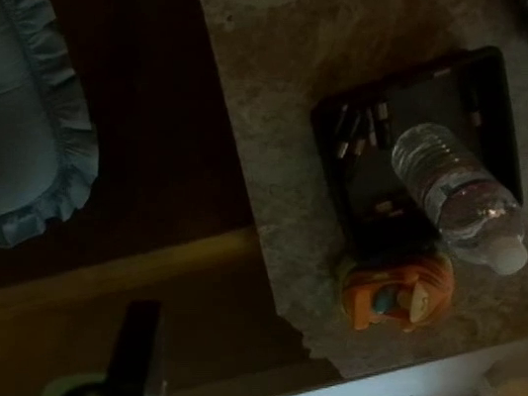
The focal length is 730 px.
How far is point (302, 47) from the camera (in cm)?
64.6
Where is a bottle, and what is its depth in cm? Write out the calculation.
Location: (460, 193)
Opposite edges: (432, 221), (494, 178)
Span in the image = sqrt((494 - 432)^2 + (221 - 178)^2) = 75 px
Actual span ≈ 5.7 cm
Depth = focal length * actual span / span in the image = 730 * 5.7 / 75 = 55.5 cm
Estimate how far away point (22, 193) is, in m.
0.790
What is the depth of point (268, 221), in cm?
73.3
